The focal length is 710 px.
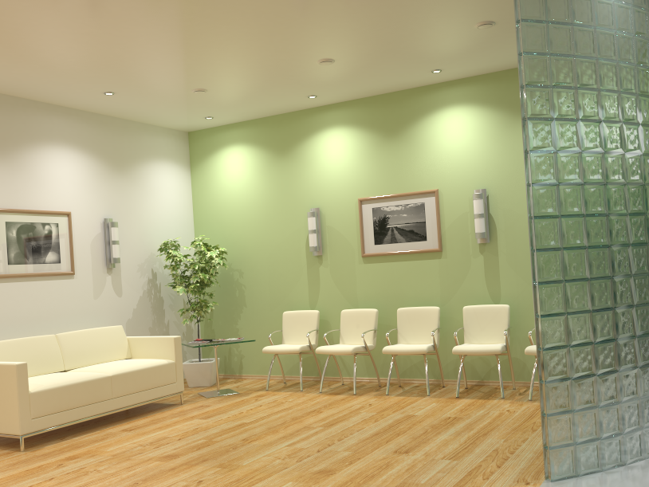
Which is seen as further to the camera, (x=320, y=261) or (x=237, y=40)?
(x=320, y=261)

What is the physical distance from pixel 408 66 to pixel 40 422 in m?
4.82

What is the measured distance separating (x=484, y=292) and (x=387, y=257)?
120cm

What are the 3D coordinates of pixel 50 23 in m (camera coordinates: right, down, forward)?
(-2.07, -1.66, 5.37)

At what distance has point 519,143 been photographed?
24.5ft

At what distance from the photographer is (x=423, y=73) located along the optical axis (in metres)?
7.49

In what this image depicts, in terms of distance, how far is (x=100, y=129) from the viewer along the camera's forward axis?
27.2ft

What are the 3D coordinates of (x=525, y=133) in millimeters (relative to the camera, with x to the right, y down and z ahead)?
(1226, -669, 4343)

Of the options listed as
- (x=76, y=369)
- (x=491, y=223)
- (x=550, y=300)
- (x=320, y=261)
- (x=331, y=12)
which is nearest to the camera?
(x=550, y=300)

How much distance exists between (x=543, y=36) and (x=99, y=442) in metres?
4.72

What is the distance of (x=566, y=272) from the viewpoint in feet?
14.3

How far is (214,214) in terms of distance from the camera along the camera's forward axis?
372 inches

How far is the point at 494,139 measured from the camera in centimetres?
761

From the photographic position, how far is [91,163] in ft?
26.7

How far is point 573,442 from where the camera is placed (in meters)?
4.30

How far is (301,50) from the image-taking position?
6434mm

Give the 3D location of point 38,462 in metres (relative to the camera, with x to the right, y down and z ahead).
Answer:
(-2.23, 1.71, 5.46)

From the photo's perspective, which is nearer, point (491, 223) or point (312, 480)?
point (312, 480)

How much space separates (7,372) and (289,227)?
3925mm

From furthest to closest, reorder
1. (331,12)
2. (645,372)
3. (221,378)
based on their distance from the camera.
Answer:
(221,378)
(331,12)
(645,372)

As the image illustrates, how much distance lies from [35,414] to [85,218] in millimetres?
2666

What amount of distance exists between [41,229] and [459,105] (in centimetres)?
469

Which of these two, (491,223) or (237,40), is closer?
(237,40)
